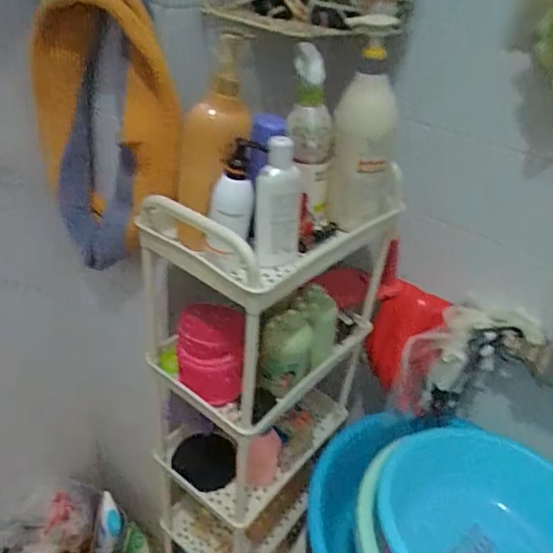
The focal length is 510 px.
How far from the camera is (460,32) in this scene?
2.827 feet

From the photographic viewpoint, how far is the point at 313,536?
0.881m

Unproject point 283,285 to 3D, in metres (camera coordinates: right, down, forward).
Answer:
(0.008, 0.009, 0.537)

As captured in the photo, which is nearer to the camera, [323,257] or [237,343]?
[323,257]

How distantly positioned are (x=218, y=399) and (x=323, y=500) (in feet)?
1.129

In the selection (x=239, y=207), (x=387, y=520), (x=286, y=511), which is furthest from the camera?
(x=286, y=511)

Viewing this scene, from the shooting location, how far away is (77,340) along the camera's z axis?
37.45 inches

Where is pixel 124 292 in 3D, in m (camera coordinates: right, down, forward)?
(-0.262, 0.028, 0.875)

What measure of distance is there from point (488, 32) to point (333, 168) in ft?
1.574

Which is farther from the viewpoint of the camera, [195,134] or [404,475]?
[404,475]

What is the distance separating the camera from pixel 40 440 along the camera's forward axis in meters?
1.092

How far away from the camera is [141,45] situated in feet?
1.877

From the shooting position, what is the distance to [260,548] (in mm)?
1004

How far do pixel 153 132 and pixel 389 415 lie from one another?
63.8 centimetres

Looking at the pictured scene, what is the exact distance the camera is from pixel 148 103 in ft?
2.090

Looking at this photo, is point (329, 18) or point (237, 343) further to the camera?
point (237, 343)

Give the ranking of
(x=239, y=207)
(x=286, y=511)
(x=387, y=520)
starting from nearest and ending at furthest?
(x=239, y=207) < (x=387, y=520) < (x=286, y=511)

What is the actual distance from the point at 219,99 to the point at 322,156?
15.9 cm

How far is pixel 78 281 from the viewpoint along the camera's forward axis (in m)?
0.863

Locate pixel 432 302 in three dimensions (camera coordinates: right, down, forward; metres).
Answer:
(0.278, 0.047, 0.905)

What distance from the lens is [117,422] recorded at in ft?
3.660

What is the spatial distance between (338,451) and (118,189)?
61.1 centimetres

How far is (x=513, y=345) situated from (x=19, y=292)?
839 mm
